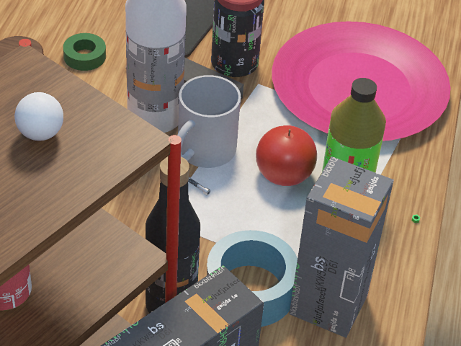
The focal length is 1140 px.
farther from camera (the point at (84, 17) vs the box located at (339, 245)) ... the point at (84, 17)
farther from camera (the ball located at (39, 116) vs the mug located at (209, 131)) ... the mug
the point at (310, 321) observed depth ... 1.33 m
